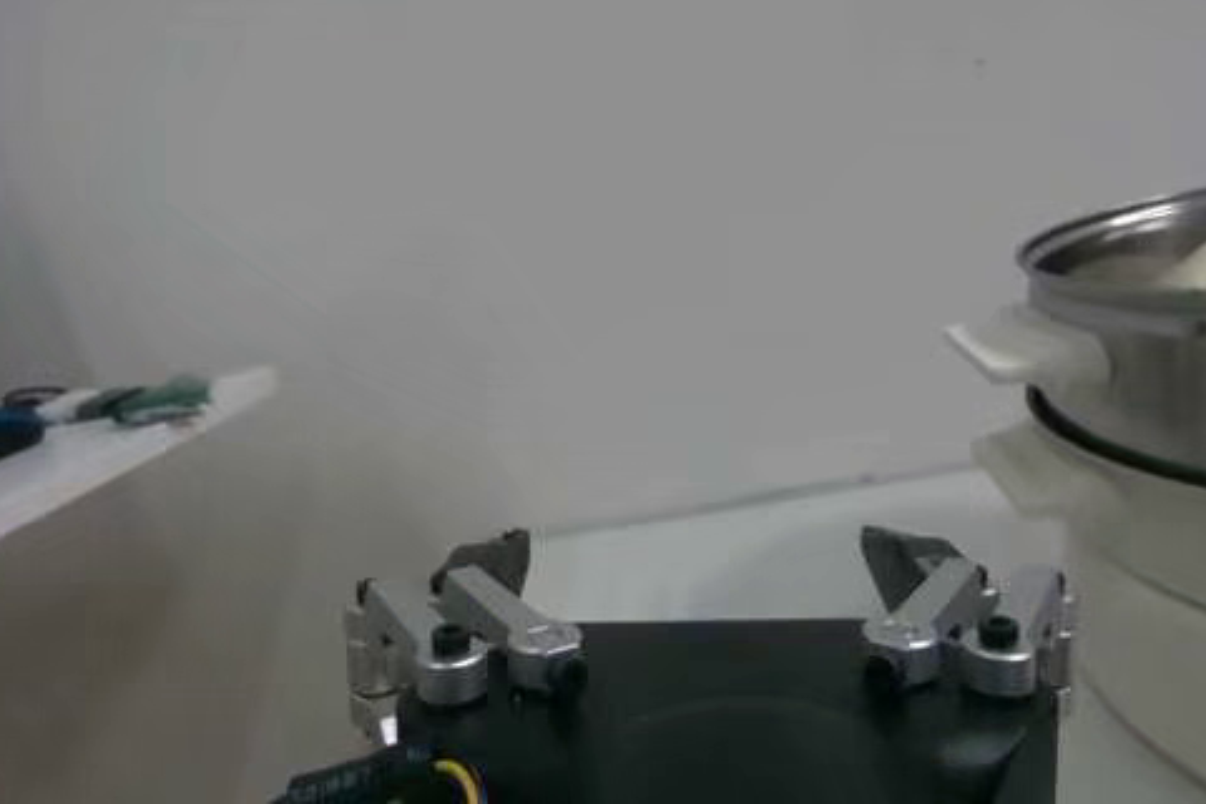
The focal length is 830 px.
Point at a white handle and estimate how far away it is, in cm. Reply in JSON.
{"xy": [1018, 345], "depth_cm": 34.3}
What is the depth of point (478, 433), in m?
0.716
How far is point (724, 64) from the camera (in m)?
0.631
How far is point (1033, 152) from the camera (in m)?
0.636
